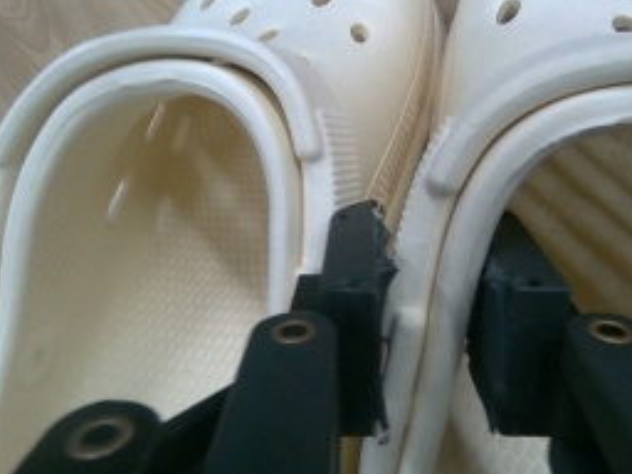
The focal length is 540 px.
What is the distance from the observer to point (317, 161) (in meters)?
0.082

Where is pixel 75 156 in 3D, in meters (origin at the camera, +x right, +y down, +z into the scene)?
(-0.045, -0.015, 0.106)

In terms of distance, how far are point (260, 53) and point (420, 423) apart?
0.066 metres

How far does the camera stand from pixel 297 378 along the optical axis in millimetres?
64

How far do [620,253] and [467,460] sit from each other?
0.081m

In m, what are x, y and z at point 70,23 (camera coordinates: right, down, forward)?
(-0.134, -0.118, 0.304)

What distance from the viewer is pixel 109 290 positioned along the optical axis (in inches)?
7.19

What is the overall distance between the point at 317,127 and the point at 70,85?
0.186 feet

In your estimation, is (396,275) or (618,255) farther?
(618,255)

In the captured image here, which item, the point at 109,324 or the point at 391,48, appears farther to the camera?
the point at 109,324

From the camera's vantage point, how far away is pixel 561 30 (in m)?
0.098

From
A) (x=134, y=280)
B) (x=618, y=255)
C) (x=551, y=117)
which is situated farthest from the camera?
(x=134, y=280)

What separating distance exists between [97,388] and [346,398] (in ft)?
0.402

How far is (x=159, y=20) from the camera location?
11.19 inches

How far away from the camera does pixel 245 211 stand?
7.57 inches

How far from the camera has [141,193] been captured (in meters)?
0.186

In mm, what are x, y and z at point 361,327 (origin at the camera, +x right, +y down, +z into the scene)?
(7, 13, 77)

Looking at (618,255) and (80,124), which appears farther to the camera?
(618,255)

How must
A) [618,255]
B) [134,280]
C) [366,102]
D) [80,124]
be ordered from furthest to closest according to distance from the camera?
[134,280] → [618,255] → [366,102] → [80,124]

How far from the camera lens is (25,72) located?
11.54 inches

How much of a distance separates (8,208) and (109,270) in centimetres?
5.8

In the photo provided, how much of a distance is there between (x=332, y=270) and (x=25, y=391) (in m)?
0.084

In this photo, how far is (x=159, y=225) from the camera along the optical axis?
0.191 meters
